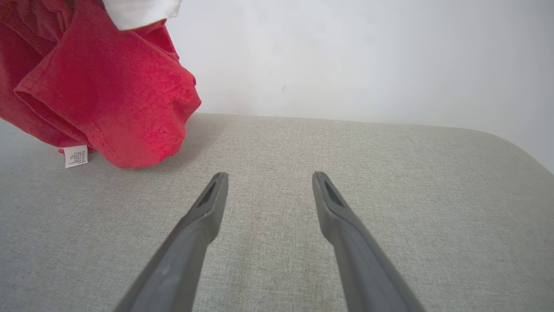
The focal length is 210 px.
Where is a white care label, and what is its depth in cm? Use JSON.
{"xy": [76, 156], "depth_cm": 27.1}
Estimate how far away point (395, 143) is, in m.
0.306
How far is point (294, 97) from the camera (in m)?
0.507
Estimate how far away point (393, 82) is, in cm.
45.5
